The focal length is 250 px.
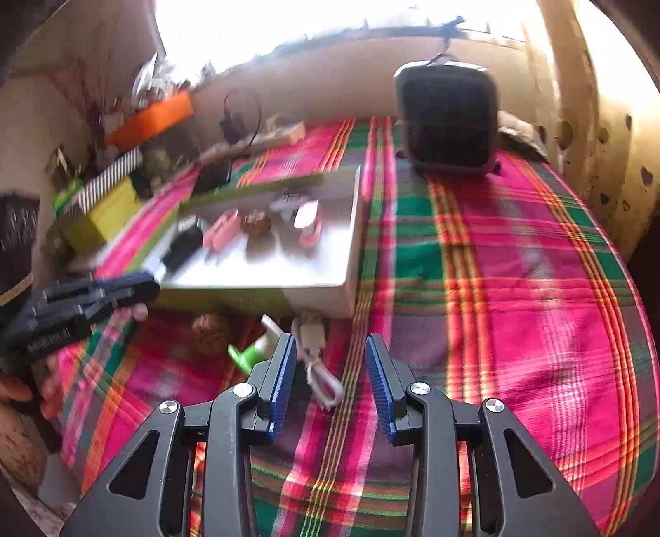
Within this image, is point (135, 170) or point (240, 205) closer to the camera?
point (240, 205)

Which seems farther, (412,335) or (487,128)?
(487,128)

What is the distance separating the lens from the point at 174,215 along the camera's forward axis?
0.281 metres

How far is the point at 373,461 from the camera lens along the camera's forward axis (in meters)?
0.103

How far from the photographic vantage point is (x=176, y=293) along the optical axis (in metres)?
0.178

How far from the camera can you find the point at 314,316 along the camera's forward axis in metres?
0.161

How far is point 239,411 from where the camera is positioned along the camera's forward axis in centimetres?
6.8

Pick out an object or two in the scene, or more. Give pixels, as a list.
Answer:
- white USB cable [316,355]

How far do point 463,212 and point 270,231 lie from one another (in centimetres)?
18.9

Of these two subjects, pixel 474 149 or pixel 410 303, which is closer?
pixel 410 303

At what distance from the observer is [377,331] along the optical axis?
0.504ft

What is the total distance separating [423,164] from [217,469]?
1.018 feet

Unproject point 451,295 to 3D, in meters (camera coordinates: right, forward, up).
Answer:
(0.083, 0.157, -0.012)

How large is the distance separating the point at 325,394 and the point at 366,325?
0.051 meters

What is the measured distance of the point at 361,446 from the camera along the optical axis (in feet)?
0.360

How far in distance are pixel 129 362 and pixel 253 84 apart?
2.101 ft

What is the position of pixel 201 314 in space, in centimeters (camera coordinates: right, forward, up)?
(-10.8, 19.5, -3.1)

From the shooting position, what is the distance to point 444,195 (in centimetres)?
23.1
